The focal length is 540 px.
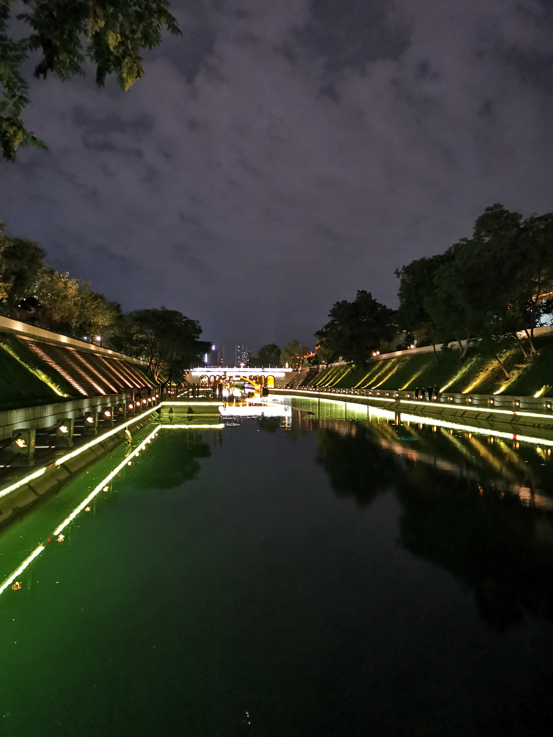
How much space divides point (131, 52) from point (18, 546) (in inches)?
303

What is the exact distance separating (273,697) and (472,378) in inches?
2147

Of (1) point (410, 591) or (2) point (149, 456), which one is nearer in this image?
(1) point (410, 591)

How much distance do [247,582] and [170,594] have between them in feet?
3.26

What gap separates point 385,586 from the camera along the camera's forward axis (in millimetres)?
6880

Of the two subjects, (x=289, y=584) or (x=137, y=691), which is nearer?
(x=137, y=691)

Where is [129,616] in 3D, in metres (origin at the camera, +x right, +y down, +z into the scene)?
(-1.63, 2.76, 6.02)

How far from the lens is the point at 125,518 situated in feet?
34.0

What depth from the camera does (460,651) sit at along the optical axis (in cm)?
526

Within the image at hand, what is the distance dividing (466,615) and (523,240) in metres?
41.4

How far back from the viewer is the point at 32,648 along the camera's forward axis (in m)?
5.32

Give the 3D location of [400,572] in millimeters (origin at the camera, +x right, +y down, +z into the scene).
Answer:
(1693, 2788, 7436)

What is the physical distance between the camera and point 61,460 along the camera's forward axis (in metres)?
14.9

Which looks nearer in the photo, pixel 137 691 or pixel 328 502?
pixel 137 691

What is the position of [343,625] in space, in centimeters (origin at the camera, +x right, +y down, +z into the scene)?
(72, 273, 578)

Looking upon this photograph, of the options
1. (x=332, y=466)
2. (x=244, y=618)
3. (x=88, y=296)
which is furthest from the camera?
(x=88, y=296)

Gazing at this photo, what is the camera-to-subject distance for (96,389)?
1610 inches

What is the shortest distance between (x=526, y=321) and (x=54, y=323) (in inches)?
2242

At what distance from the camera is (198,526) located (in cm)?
972

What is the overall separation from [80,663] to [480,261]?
44168mm

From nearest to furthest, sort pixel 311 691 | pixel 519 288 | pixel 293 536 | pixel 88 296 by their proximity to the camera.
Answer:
pixel 311 691 < pixel 293 536 < pixel 519 288 < pixel 88 296

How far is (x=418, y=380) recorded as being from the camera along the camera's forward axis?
7118cm

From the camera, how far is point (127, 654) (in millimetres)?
5182
